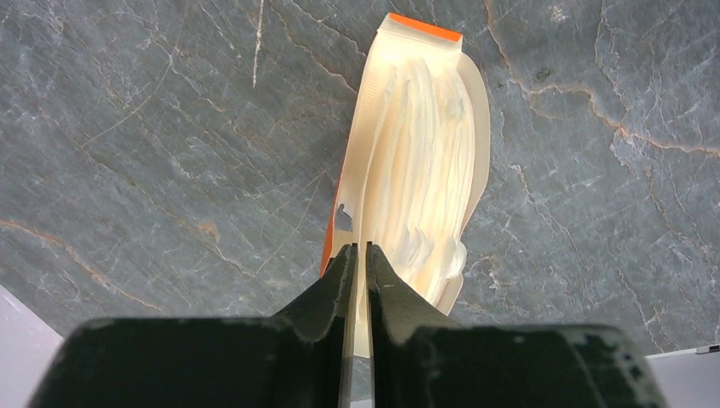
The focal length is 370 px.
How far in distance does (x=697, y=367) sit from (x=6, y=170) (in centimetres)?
64.6

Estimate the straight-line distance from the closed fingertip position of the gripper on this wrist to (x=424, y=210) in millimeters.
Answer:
40

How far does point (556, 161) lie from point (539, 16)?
0.308ft

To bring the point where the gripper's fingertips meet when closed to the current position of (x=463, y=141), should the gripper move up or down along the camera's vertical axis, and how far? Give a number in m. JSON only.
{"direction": "up", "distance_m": 0.050}

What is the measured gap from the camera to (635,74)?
0.708 ft

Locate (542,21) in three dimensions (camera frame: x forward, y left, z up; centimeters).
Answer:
(20.8, -10.1, 10.5)

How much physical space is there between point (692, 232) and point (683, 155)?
0.066 m

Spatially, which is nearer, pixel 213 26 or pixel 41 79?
pixel 213 26

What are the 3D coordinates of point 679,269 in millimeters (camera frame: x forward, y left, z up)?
(281, -243, -50)

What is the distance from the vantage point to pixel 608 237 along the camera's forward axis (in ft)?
0.899

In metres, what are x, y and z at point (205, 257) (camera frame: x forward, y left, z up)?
(0.330, 0.145, -0.048)

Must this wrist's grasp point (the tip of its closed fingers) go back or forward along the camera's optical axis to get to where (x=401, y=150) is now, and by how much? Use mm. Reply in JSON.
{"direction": "forward", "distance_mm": 27}

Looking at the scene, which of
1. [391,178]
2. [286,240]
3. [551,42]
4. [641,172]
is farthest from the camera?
[286,240]

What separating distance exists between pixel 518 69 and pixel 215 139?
21.2 cm

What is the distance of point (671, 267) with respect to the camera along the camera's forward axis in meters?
0.281

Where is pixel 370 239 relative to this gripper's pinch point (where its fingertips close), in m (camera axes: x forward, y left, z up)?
(0.018, -0.004, 0.003)

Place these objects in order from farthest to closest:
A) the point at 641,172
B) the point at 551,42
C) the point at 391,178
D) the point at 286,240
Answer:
the point at 286,240
the point at 641,172
the point at 551,42
the point at 391,178

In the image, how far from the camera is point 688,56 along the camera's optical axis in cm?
20.8

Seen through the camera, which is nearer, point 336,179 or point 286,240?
point 336,179

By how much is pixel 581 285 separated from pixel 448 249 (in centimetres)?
19.5

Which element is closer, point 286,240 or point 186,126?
point 186,126

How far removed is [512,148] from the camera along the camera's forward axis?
248 mm

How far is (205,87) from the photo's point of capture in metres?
0.249

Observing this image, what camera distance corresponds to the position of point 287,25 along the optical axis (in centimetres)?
22.4

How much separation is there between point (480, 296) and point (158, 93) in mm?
297

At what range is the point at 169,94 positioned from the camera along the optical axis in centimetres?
25.5

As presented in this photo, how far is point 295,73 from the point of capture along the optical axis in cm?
23.8
